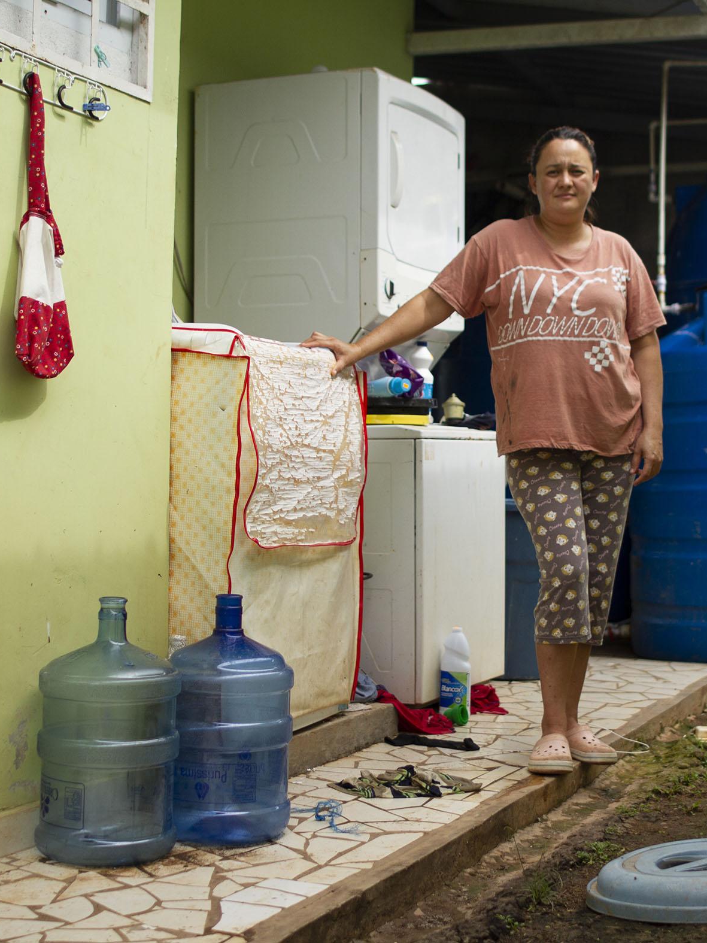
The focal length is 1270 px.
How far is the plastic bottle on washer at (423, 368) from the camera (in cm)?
499.2
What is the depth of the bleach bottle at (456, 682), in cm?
443.4
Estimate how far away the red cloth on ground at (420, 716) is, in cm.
430.1
